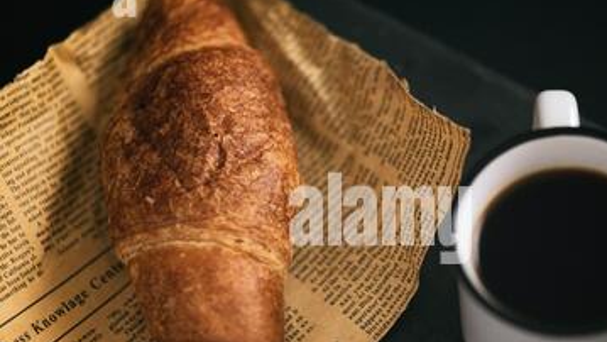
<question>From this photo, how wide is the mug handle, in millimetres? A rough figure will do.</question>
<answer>15</answer>
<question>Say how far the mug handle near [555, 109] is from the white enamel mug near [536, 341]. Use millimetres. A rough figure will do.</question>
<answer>93</answer>
